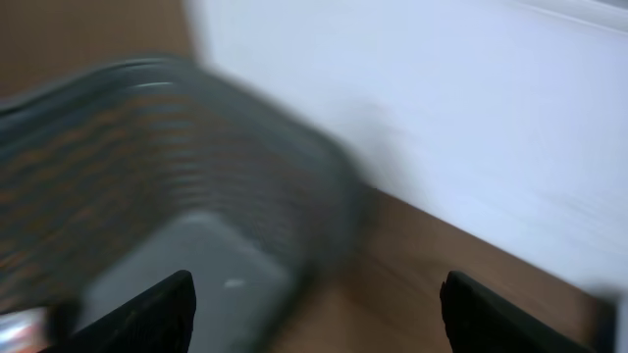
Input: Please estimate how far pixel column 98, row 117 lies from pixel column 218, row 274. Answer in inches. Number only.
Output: 9.7
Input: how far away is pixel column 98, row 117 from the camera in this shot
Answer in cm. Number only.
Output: 31.7
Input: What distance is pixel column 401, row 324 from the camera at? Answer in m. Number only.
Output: 0.451
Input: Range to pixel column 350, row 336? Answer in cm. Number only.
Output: 43.6
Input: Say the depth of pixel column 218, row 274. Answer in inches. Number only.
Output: 17.4
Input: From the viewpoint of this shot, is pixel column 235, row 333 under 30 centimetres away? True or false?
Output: false
